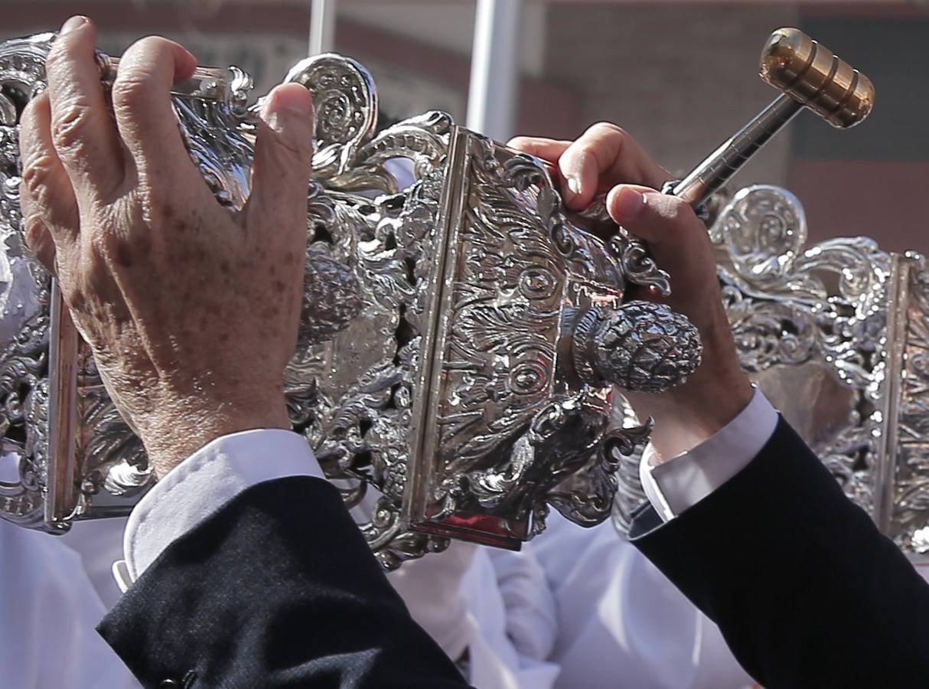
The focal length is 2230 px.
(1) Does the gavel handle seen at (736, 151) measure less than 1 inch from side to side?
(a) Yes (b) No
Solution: (a) Yes
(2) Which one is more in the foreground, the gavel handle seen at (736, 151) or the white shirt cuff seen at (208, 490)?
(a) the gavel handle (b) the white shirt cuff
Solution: (b) the white shirt cuff
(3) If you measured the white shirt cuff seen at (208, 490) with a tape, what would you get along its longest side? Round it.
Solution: 4 inches.
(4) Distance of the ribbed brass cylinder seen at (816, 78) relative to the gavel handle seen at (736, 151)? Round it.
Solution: 3 inches.
